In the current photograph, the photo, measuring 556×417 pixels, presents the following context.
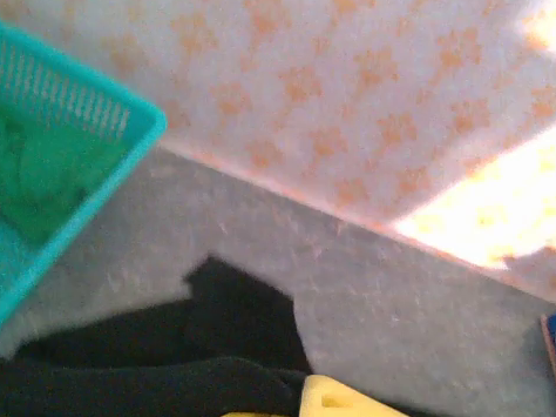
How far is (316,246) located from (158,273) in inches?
8.95

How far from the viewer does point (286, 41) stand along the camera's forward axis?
0.553 meters

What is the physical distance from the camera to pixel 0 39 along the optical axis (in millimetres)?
517

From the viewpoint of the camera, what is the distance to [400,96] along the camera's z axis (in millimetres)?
585

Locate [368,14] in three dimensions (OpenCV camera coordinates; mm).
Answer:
(101, -214, 520)

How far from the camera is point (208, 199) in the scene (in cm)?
62.2

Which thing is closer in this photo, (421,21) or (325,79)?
(421,21)

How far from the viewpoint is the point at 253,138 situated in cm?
65.1

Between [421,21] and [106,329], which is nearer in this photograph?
[106,329]

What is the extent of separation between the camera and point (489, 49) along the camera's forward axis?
531mm

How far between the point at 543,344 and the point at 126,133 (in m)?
0.694

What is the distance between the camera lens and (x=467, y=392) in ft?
1.922

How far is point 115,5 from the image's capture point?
54.6 centimetres

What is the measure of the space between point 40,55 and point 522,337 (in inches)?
30.06

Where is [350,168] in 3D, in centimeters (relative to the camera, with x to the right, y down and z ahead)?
(10.5, -5.7, 66.8)

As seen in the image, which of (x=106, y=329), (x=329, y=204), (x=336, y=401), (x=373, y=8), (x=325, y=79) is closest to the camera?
(x=336, y=401)

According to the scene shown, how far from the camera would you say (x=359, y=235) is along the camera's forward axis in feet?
2.292

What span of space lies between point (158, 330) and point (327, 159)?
0.334 m

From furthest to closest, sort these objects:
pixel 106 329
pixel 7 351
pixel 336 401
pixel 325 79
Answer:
pixel 325 79, pixel 106 329, pixel 7 351, pixel 336 401

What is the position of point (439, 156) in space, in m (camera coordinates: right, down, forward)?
(0.225, -0.071, 0.640)

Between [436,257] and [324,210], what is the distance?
0.207m

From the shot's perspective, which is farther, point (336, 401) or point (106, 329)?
point (106, 329)

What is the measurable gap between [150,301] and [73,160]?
165 mm
